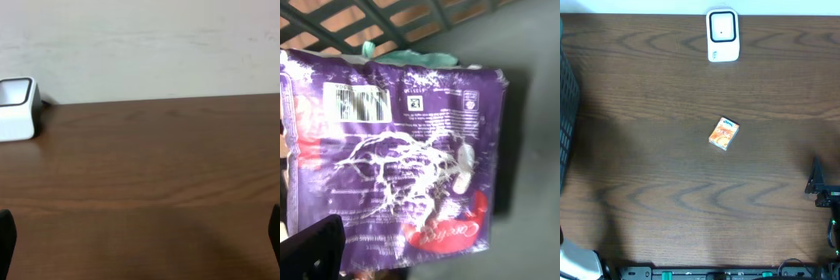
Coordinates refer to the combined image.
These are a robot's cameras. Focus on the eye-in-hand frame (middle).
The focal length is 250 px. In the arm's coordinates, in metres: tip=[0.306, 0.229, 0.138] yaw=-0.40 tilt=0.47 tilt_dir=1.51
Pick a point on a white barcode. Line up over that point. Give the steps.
White barcode: pixel (357, 102)
Going straight down, the gripper lands at: (465, 197)
Gap right in the image ≈ -0.052 m
Gap up in the image ≈ 0.052 m
Image right, in the arm's axes = (cos(yaw), sin(yaw)) = (cos(-0.40), sin(-0.40)) = (0.921, -0.389)
Image up, in the arm's axes = (-sin(yaw), cos(yaw)) = (0.389, 0.921)
Move = gap right × image right + gap up × image up = -0.052 × (0.921, -0.389) + 0.052 × (0.389, 0.921) = (-0.028, 0.068) m
Goal = tip + move = (0.306, 0.229) + (-0.028, 0.068) = (0.278, 0.297) m
Distance to move = √((-0.028)² + 0.068²) = 0.074 m
Lined up to begin with (within 0.02 m)? 0.074 ≥ 0.02, so no
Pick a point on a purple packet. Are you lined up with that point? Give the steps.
Purple packet: pixel (392, 156)
Going straight down, the gripper lands at: (465, 197)
Gap right in the image ≈ -0.038 m
Gap up in the image ≈ 0.024 m
Image right, in the arm's axes = (cos(yaw), sin(yaw)) = (cos(-0.40), sin(-0.40)) = (0.921, -0.389)
Image up, in the arm's axes = (-sin(yaw), cos(yaw)) = (0.389, 0.921)
Move = gap right × image right + gap up × image up = -0.038 × (0.921, -0.389) + 0.024 × (0.389, 0.921) = (-0.026, 0.037) m
Goal = tip + move = (0.306, 0.229) + (-0.026, 0.037) = (0.280, 0.266) m
Distance to move = √((-0.026)² + 0.037²) = 0.045 m
Lined up (within 0.02 m)? 0.045 ≥ 0.02, so no
